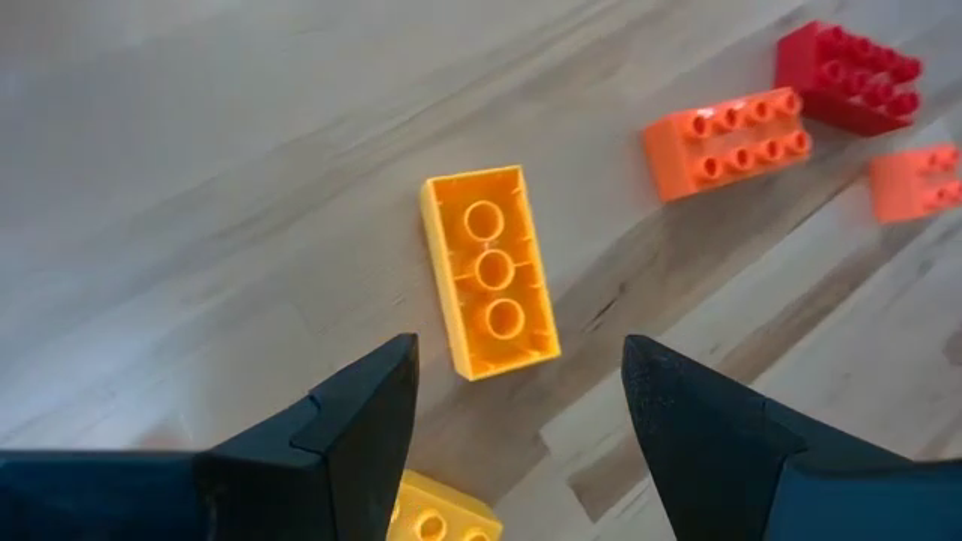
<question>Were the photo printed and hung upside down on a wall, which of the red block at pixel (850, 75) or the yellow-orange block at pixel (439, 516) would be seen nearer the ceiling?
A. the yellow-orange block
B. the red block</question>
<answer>A</answer>
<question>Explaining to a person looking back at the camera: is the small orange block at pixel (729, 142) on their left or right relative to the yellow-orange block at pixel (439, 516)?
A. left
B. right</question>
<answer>A</answer>
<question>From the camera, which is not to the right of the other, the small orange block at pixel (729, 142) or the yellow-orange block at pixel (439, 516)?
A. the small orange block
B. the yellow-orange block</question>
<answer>B</answer>
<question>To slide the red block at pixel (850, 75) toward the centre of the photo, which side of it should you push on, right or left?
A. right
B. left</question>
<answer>A</answer>
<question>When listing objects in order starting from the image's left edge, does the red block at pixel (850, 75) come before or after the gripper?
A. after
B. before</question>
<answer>A</answer>
